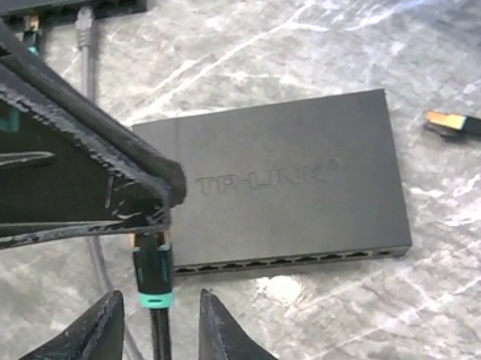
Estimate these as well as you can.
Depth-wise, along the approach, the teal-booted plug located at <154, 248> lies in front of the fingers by 1.6 centimetres.
